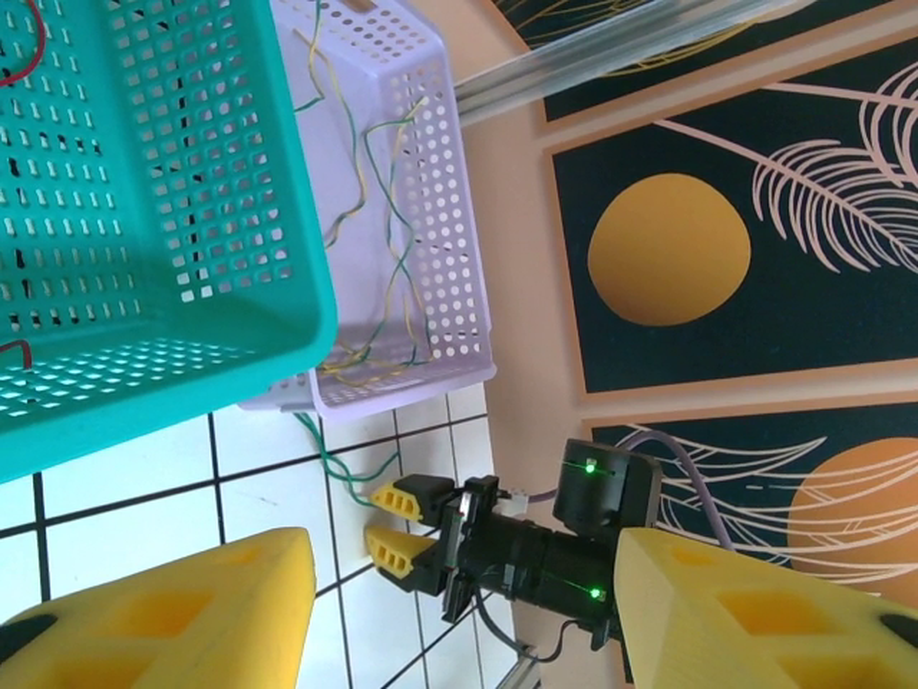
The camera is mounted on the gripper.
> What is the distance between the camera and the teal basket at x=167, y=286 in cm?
33.5
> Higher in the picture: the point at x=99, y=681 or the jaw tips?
the jaw tips
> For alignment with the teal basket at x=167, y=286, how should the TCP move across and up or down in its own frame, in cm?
left: 17.5 and down: 4.4
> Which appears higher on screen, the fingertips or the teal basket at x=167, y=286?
the teal basket at x=167, y=286
